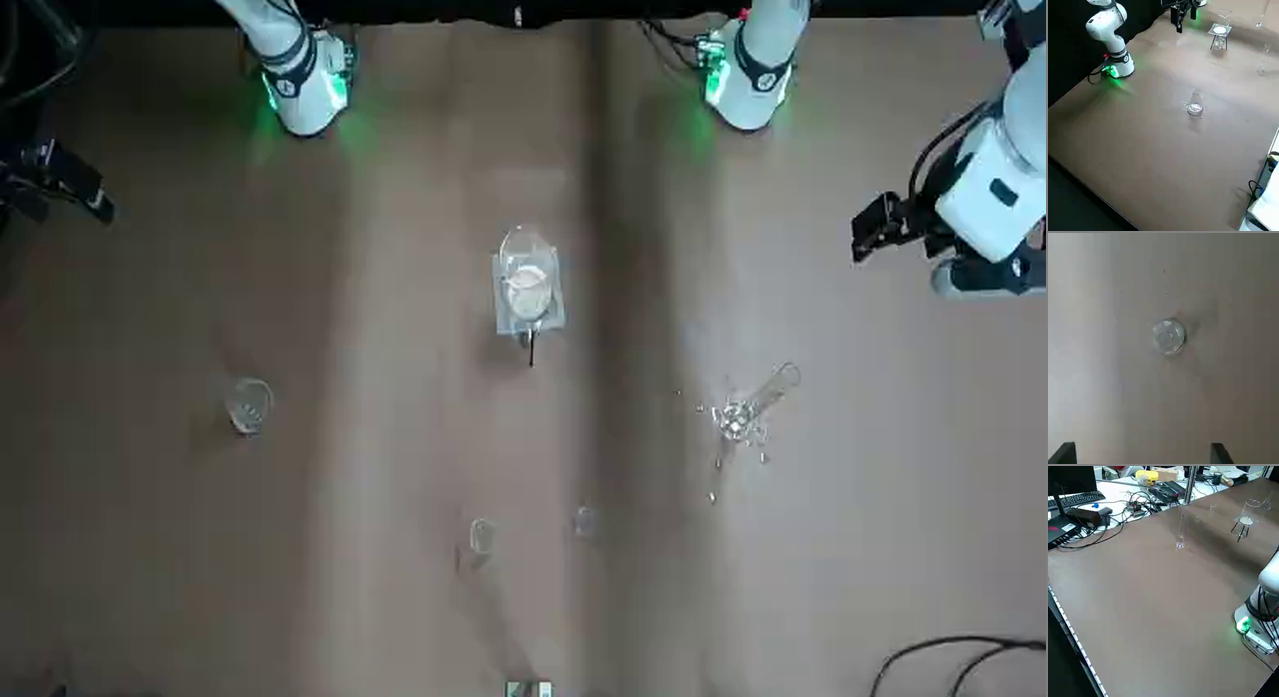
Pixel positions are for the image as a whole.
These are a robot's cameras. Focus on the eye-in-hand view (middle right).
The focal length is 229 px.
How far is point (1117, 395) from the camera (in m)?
0.632
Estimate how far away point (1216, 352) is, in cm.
59.4
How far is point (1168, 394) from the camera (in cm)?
62.1
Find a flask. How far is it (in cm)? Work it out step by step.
Pixel: (1169, 335)
Endpoints: (1165, 318), (1174, 354)
Size in pixels = √((1174 − 1165)² + (354 − 318)²) = 37 px
Physical size ≈ 9.5 cm
Distance from the camera = focal length × physical size / size in pixels = 229 × 9.5 / 37 = 58.8 cm
